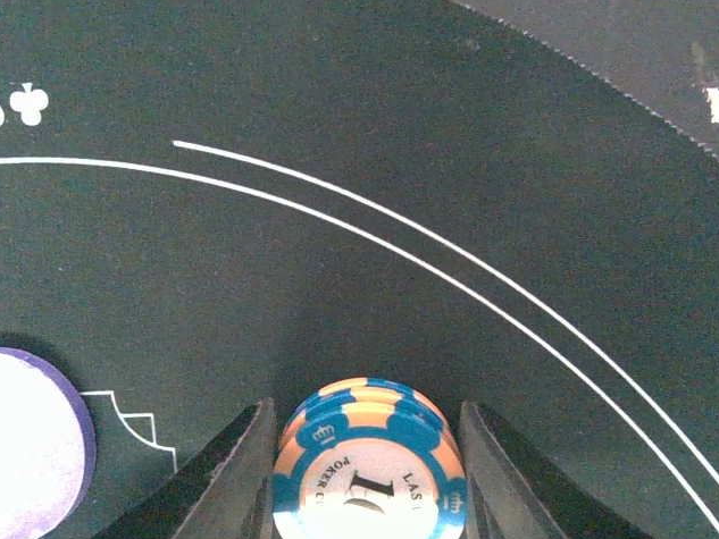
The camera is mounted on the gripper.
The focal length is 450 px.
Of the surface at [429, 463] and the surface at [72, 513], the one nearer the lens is the surface at [429, 463].
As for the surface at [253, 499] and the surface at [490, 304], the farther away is the surface at [490, 304].
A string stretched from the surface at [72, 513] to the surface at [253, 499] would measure 6.2 centimetres.
